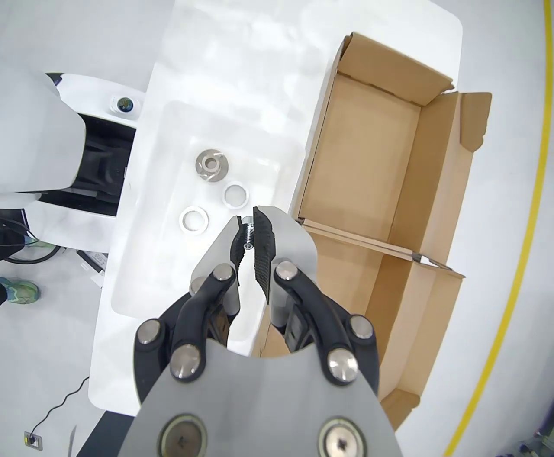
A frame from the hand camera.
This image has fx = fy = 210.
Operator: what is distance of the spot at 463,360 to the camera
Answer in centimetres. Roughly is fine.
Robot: roughly 123 cm
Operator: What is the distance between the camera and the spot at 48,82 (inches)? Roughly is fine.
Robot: roughly 12 in
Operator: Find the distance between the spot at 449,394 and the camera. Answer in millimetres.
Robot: roughly 1234 mm
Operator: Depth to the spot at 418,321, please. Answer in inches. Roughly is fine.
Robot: roughly 18 in
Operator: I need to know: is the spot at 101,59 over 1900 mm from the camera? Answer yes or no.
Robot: no
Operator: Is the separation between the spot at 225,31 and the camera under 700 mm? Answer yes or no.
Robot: yes
